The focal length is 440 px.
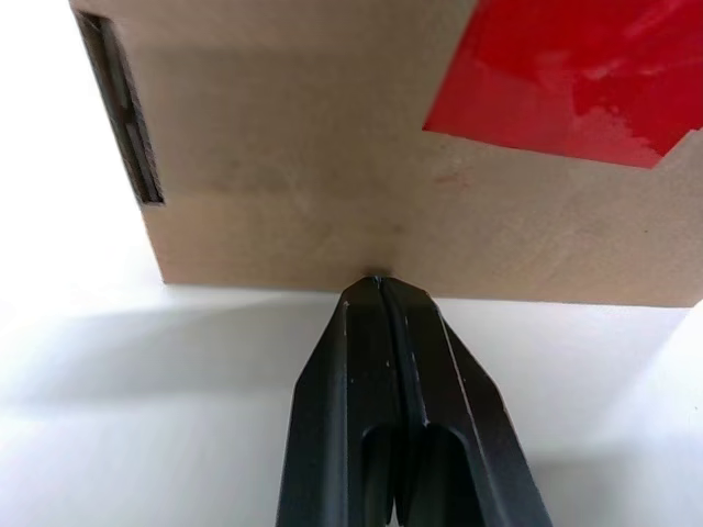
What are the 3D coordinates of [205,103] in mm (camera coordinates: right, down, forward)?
(-20, -23, 60)

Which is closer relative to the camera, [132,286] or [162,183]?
[162,183]

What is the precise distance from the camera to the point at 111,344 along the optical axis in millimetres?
93

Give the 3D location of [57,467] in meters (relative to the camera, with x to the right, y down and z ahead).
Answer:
(-0.056, 0.038, 0.081)

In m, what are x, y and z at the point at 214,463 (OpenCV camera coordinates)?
(-0.026, 0.038, 0.082)

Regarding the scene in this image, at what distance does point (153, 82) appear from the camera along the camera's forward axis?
0.192 ft

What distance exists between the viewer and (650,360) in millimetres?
106

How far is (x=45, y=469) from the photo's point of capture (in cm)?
8.0

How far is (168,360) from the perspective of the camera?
92 millimetres

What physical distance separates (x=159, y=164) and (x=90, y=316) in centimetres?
4.9

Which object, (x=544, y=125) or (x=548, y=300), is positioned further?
(x=548, y=300)

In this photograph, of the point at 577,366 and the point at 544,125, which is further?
the point at 577,366

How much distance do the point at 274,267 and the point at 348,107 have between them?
42 mm

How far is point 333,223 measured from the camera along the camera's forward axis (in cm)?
8.1

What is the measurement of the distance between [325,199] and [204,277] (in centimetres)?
3.6

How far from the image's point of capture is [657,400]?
0.329 feet

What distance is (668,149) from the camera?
0.069 meters

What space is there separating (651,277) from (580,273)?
0.065ft

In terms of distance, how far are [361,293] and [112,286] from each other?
62mm

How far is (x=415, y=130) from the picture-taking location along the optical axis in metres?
0.064
